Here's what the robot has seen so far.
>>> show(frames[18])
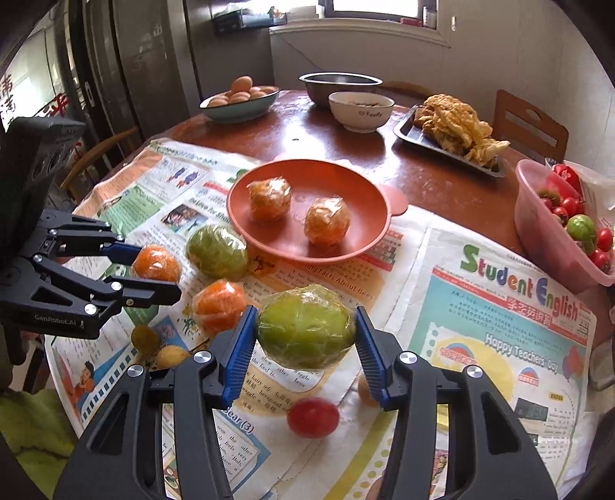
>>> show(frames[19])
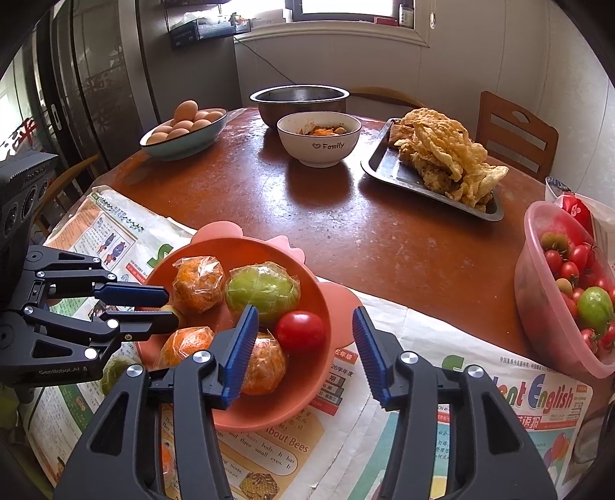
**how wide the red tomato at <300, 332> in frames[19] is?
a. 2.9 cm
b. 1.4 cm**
a

